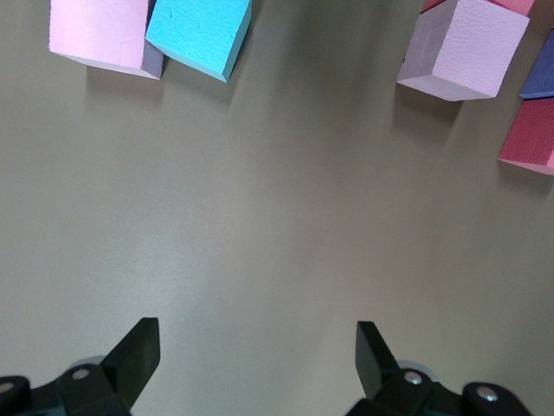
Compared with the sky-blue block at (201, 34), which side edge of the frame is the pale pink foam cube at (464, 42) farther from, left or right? left
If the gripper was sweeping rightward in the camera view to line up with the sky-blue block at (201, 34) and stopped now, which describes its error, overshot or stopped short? overshot
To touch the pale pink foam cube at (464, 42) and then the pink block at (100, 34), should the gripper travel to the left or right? left
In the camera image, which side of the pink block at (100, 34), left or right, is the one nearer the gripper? right
